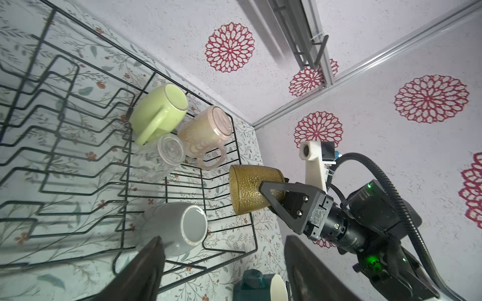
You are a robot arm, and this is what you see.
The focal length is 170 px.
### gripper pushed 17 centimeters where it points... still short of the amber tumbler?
No

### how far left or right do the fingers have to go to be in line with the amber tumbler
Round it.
Right by 3 centimeters

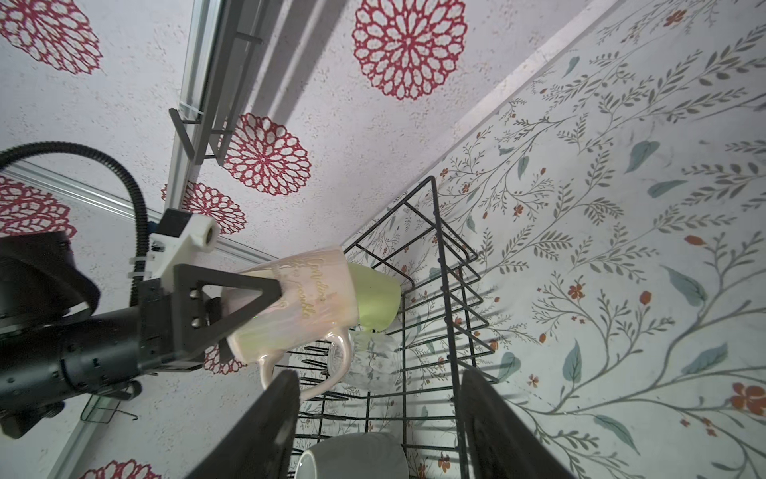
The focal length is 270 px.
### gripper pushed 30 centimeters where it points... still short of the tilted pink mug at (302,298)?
No

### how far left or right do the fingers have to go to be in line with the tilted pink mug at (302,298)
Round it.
Left by 7 centimeters

